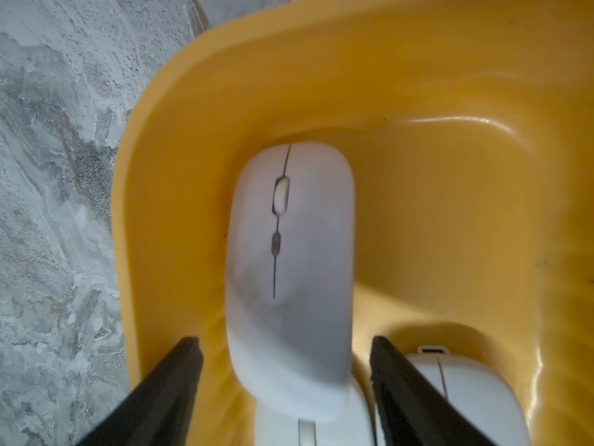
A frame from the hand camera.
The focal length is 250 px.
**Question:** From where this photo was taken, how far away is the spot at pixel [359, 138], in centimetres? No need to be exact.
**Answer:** 11 centimetres

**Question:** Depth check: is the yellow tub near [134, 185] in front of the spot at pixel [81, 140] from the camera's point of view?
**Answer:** yes

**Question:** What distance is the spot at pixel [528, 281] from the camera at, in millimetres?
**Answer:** 111 millimetres

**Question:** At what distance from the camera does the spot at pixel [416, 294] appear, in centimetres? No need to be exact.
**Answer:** 12 centimetres

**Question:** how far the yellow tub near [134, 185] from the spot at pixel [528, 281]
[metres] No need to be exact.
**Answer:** 0.16 metres

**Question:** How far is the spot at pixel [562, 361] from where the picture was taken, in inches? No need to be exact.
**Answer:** 4 inches

